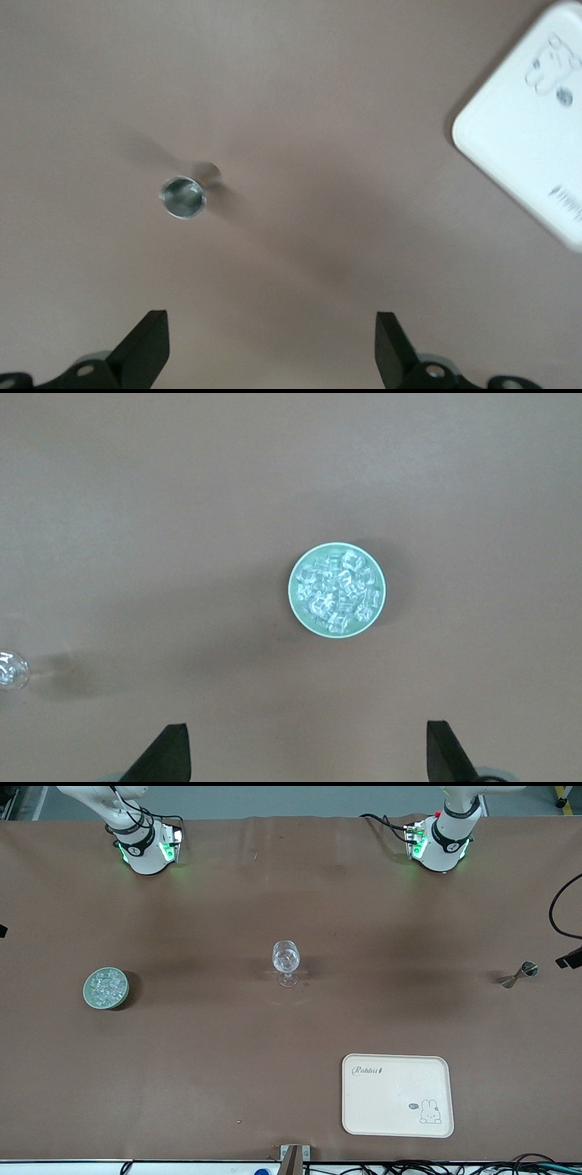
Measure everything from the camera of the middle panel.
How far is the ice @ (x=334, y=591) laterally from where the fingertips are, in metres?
right: 0.015m
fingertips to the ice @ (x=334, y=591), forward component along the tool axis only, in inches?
16.1in
